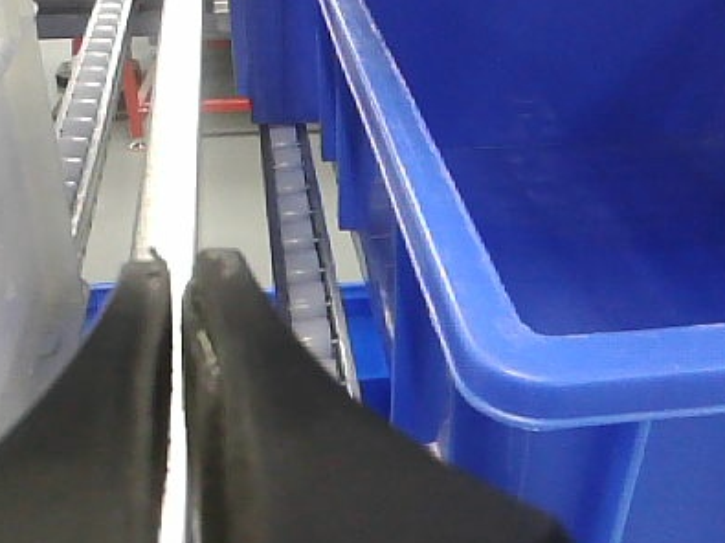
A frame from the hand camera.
Estimate the camera's range to the open blue plastic bin located at x=635, y=188.
Answer:
63.1 centimeters
Depth reading at the spot at x=195, y=125?
Answer:
68.9 centimeters
The spot at x=553, y=351 and the spot at x=184, y=50: which is further from the camera?
Answer:
the spot at x=184, y=50
Looking at this photo, what's the depth of the spot at x=680, y=520?
Answer:
26.2 centimeters
By how much does the camera's distance to the spot at x=591, y=395 exceed its distance to the spot at x=274, y=316?
Answer:
10.0 centimeters
I need to know: is the spot at x=241, y=261 over 9 centimeters from the camera?
Answer:
yes
Now find how far the open blue plastic bin located at x=635, y=188 is from the spot at x=274, y=316.
Answer:
56.5 centimeters
